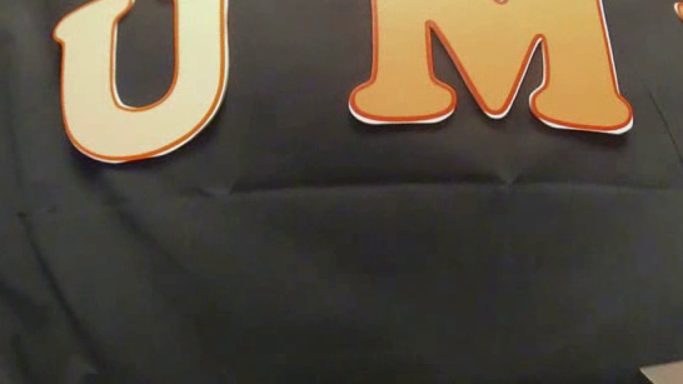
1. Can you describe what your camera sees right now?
I see the lower parts of large cream and orange cut-out letters with orange outlines on a dark, creased, cloth-like backdrop, with a small pale corner of something at the bottom right.
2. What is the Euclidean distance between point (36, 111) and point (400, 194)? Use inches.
23.0 inches.
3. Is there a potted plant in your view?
No, I don't see a potted plant.
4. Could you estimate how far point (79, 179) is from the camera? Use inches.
20.8 inches.
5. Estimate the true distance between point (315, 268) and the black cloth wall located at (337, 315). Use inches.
3.0 inches.
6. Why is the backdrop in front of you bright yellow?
The backdrop isn't bright yellow; it's a dark black or charcoal colour.
